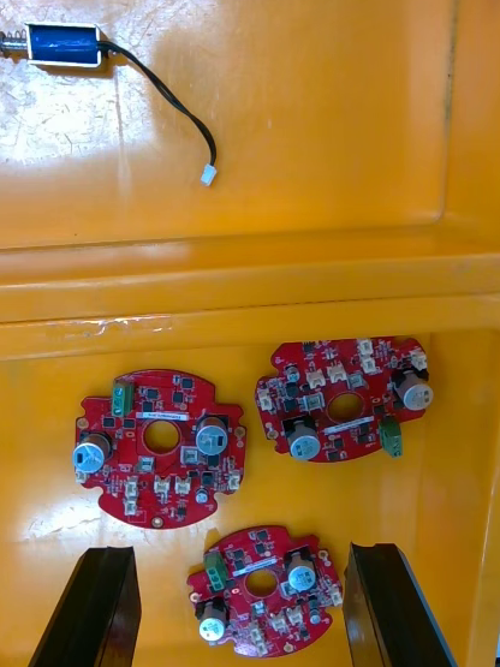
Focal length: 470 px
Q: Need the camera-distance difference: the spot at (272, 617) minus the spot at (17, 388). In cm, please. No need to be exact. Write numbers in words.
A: Four centimetres.
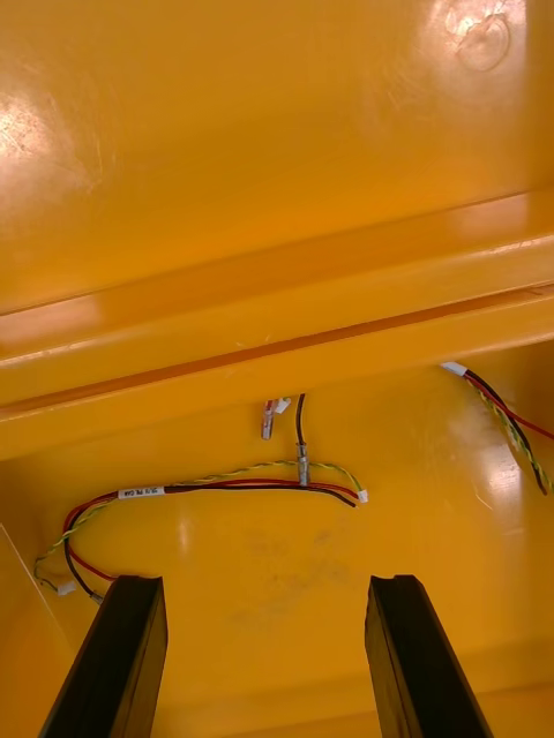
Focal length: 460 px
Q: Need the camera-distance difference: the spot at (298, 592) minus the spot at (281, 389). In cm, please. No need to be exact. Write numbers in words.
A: Eleven centimetres.
